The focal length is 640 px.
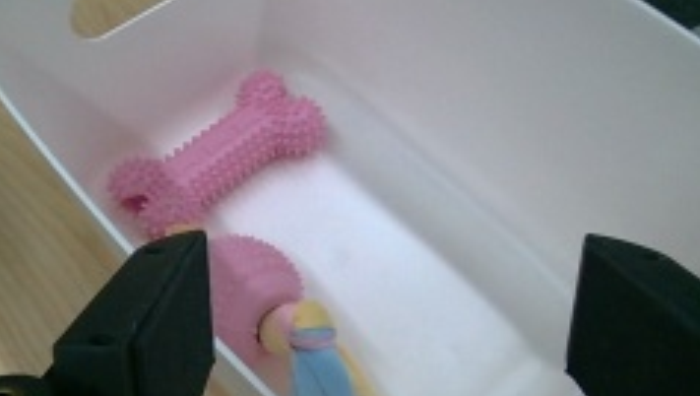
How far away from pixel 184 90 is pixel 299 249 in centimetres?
10.9

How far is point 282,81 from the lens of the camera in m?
0.364

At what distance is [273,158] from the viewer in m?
0.359

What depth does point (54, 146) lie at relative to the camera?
0.301 meters

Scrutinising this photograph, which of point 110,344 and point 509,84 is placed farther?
point 509,84

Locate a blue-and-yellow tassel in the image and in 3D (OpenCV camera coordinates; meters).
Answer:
[296,347], at (-0.023, 0.066, 0.279)

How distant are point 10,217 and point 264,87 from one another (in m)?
0.157

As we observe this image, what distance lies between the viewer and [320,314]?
0.287 metres

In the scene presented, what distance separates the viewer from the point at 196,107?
0.365m

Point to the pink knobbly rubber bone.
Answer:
(222, 152)

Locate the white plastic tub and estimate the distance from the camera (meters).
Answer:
(663, 66), 0.231 meters

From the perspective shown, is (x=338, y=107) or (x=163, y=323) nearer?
(x=163, y=323)

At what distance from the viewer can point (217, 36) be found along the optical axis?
349 mm

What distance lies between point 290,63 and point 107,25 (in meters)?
0.134

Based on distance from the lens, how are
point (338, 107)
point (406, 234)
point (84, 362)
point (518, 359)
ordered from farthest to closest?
point (338, 107)
point (406, 234)
point (518, 359)
point (84, 362)

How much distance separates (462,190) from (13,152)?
0.258 meters

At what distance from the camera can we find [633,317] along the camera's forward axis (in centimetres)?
8.4

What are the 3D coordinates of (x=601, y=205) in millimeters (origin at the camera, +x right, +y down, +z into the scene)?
(109, 4, 282)

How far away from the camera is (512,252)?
1.079 feet

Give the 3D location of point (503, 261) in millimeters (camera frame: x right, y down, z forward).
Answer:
(78, 33, 327)
